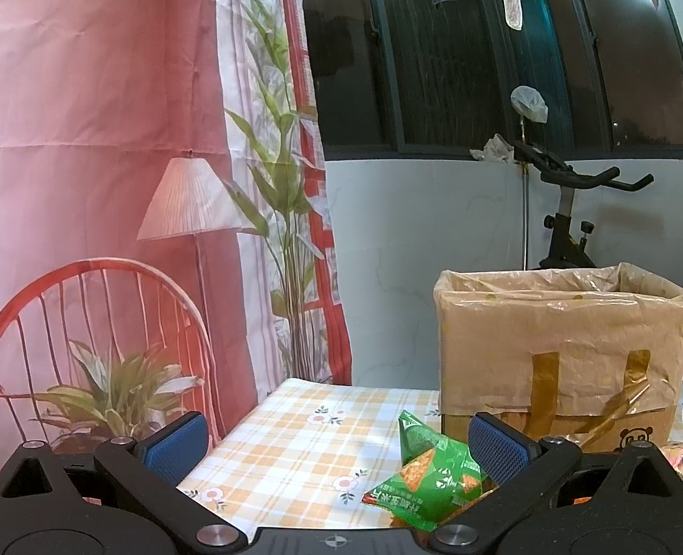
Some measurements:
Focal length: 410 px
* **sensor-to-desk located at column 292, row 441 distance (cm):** 54.9
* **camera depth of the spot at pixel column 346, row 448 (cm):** 52.1
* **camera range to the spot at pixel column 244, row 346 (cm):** 70.2
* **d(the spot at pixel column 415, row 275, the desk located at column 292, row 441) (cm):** 105.6
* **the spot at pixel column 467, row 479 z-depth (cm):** 32.8
